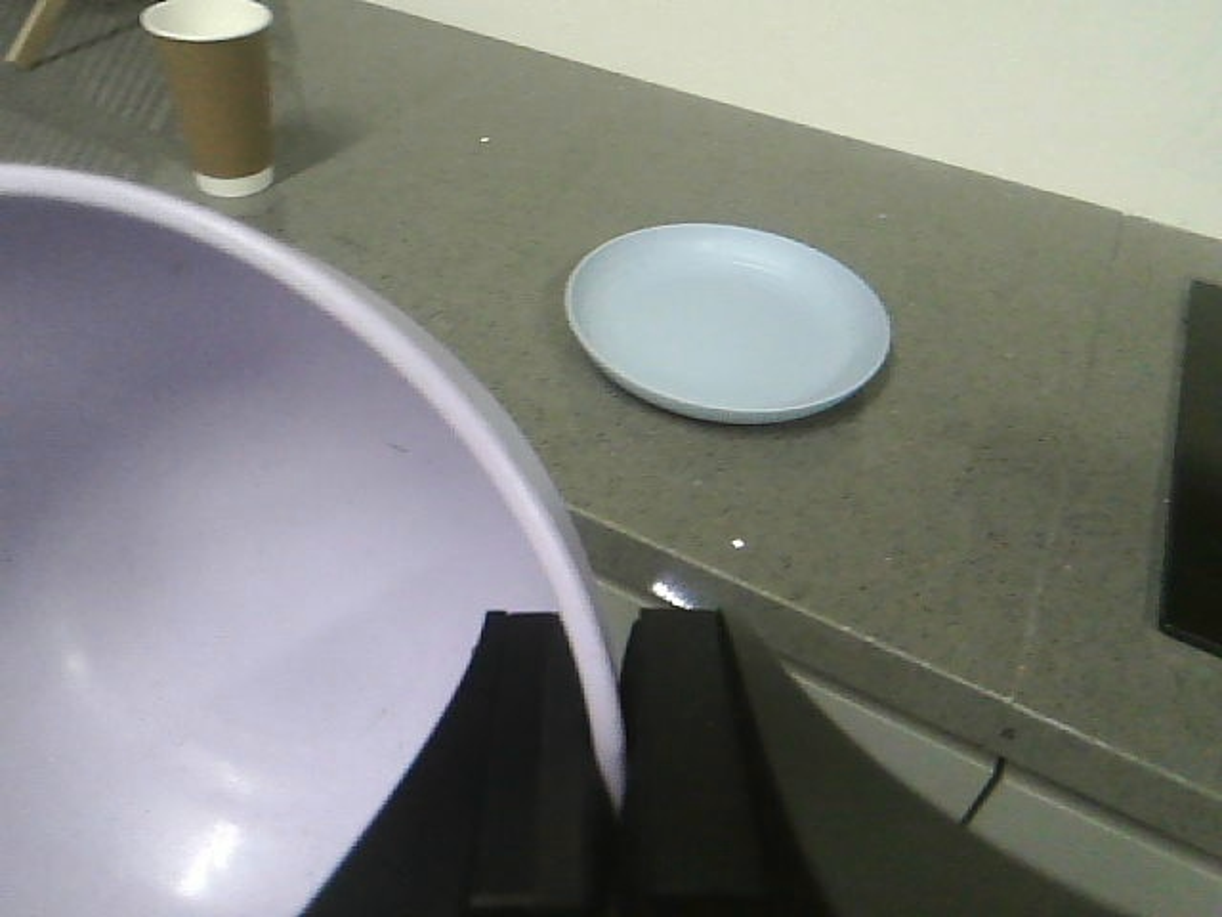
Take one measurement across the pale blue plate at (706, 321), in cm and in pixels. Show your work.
Physical size ≈ 22.7 cm
Opposite edges: (566, 301), (887, 347)
Apparent size = √((887 - 566)² + (347 - 301)²) = 324 px
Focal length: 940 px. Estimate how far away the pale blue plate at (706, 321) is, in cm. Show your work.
Depth = focal length · physical size / apparent size = 940 · 22.7 / 324 = 65.9 cm
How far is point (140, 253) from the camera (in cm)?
12.3
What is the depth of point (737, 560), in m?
0.529
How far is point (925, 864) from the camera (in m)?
0.068
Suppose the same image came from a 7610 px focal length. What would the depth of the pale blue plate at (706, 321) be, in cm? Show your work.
Depth = focal length · physical size / apparent size = 7610 · 22.7 / 324 = 533.2 cm
